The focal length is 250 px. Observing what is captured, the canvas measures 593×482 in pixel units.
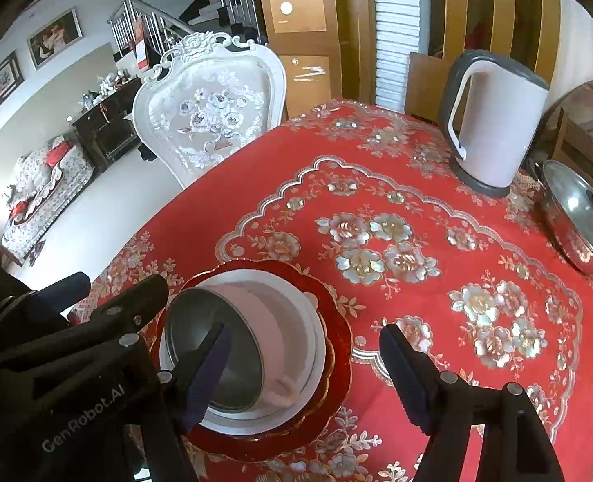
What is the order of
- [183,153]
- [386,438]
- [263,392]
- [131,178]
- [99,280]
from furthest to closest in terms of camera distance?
1. [131,178]
2. [183,153]
3. [99,280]
4. [386,438]
5. [263,392]

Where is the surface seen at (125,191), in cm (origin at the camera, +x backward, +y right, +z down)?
(-195.1, -161.2, -49.7)

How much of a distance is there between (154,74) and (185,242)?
1.929 ft

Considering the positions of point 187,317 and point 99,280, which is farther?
point 99,280

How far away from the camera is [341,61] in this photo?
2.742 ft

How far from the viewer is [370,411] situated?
0.652 ft

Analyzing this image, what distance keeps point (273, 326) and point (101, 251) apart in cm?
200.9

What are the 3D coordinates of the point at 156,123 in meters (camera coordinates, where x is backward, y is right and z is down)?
(-0.626, -0.430, -0.367)

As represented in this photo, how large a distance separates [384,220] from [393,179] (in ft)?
0.328

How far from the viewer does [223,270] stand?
0.867 ft

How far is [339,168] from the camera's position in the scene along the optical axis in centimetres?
42.8

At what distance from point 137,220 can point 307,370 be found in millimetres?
1924

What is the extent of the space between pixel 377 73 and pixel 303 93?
37.3cm

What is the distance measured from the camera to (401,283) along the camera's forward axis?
28.1 cm

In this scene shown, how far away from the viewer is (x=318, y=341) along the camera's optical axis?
0.644 feet

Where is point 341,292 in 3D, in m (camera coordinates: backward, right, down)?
(-0.285, 0.052, 0.060)

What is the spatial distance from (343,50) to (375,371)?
3.578ft

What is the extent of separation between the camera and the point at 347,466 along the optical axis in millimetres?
166

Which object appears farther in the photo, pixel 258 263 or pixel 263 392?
pixel 258 263

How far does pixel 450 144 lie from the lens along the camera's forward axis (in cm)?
34.6

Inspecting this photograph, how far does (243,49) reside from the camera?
58.8 cm

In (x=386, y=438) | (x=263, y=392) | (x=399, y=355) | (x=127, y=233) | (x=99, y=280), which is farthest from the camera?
(x=127, y=233)
